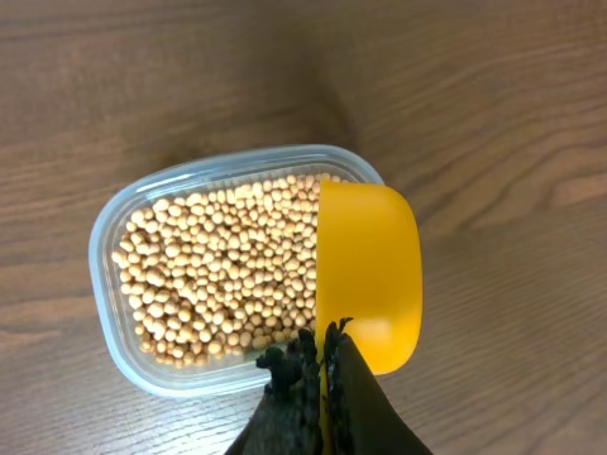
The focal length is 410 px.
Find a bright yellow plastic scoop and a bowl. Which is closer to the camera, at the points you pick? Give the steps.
Bright yellow plastic scoop: at (368, 244), depth: about 11.4 cm
Bowl: at (230, 374), depth: about 21.2 cm
Compare the depths: 11.4 < 21.2
Answer: bright yellow plastic scoop
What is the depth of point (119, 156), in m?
0.28
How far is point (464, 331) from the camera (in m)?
0.30
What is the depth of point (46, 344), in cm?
26.4
